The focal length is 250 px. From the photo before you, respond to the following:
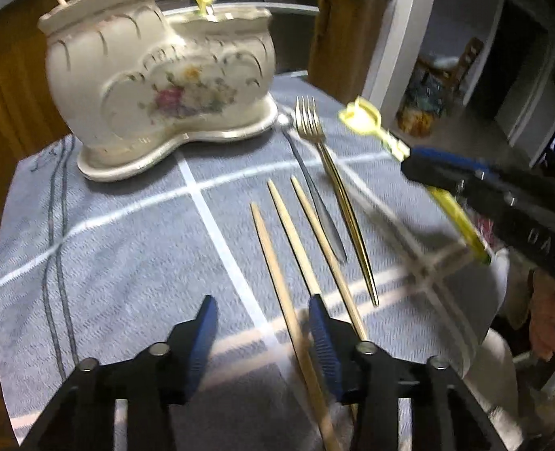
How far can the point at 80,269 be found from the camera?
12.7 cm

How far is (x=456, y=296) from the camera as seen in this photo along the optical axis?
0.492 feet

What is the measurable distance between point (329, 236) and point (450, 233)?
0.12 metres

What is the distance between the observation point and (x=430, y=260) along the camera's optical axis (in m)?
0.17

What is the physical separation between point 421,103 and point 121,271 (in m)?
1.54

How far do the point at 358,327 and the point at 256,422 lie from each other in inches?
3.05

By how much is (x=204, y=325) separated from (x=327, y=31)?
0.86 meters

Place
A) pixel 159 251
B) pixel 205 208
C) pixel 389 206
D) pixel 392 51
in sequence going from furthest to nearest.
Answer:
pixel 392 51 → pixel 389 206 → pixel 205 208 → pixel 159 251

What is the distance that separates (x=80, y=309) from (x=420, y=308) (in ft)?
0.73

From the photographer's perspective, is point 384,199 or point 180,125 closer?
point 180,125

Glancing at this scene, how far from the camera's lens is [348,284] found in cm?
14.8

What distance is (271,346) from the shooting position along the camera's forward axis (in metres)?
0.12

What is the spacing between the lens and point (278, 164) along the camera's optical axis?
0.20 meters

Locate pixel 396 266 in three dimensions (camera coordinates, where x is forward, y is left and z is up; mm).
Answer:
(160, -84, -27)

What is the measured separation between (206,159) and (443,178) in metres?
0.18

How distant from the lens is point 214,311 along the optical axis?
0.11m

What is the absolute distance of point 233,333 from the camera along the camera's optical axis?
123 millimetres

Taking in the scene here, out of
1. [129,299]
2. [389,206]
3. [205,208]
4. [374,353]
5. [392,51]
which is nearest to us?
[374,353]

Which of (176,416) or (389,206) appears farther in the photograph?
(389,206)

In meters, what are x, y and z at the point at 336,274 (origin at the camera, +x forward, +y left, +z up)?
(0.149, -0.037, -0.030)

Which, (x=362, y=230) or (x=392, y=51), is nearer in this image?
(x=362, y=230)

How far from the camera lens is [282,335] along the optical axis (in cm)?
12.6

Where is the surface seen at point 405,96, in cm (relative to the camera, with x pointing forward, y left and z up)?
(120.6, -77.8, 78.3)
